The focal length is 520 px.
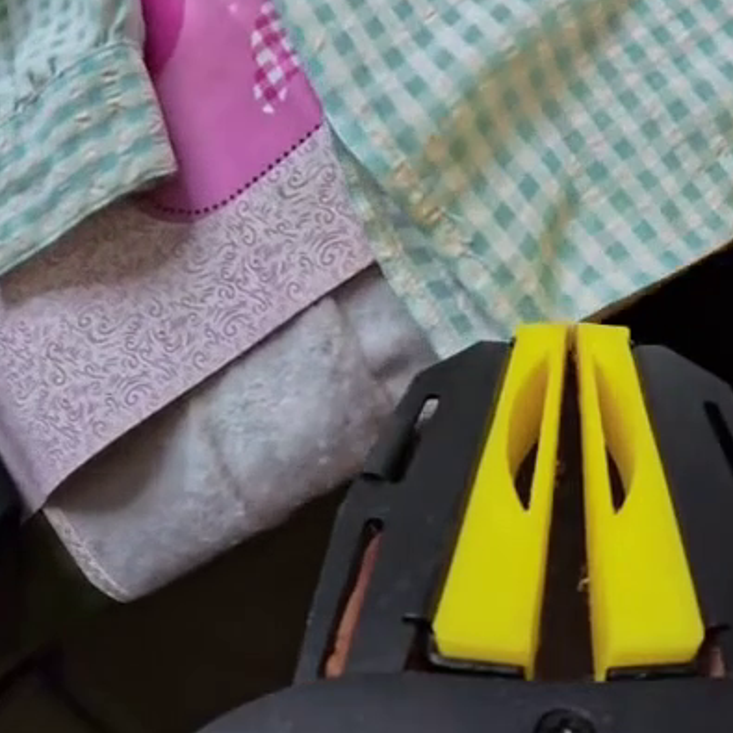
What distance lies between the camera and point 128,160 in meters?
0.206

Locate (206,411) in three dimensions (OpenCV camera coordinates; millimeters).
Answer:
(-74, 20, 243)

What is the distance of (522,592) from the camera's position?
6.7cm

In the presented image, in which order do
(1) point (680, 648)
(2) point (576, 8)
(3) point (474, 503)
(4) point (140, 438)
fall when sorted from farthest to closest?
(4) point (140, 438)
(2) point (576, 8)
(3) point (474, 503)
(1) point (680, 648)

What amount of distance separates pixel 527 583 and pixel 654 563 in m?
0.019

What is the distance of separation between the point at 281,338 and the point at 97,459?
12.2cm

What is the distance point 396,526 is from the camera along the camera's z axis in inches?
3.16

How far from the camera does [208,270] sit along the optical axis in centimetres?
23.1

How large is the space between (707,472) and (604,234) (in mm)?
148

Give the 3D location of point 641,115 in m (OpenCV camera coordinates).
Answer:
(0.107, -0.105, 0.180)

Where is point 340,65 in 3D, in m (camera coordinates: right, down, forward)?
(-0.017, -0.119, 0.195)

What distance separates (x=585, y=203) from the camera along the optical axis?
19.4 cm

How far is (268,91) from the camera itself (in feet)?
0.678

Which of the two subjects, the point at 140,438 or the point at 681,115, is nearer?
the point at 681,115

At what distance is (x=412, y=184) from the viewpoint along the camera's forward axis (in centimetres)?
20.0

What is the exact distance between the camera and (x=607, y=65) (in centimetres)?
17.9

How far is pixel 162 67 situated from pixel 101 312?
11.1cm

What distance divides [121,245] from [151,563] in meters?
0.164

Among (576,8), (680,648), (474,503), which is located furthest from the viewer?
(576,8)

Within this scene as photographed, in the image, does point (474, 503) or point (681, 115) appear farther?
point (681, 115)

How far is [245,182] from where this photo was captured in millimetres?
220

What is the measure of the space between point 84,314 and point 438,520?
21.8 cm

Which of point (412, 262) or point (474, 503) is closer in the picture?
point (474, 503)
